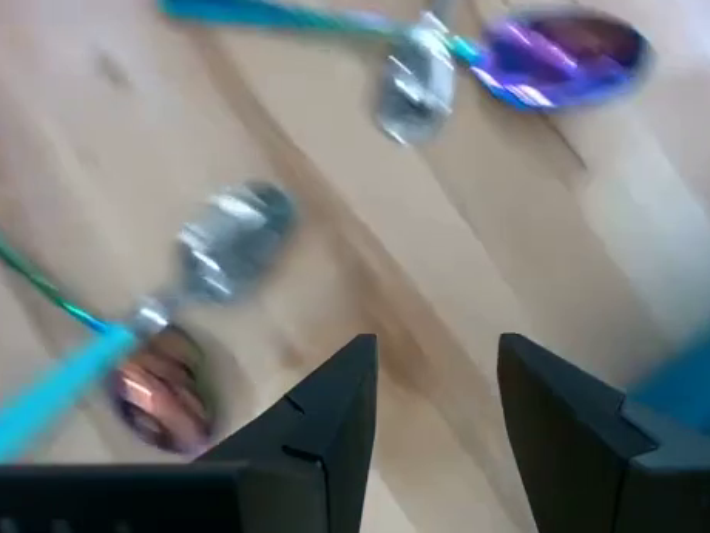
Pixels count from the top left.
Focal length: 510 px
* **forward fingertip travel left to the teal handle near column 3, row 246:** 10.8 cm
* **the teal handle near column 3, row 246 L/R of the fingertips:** left
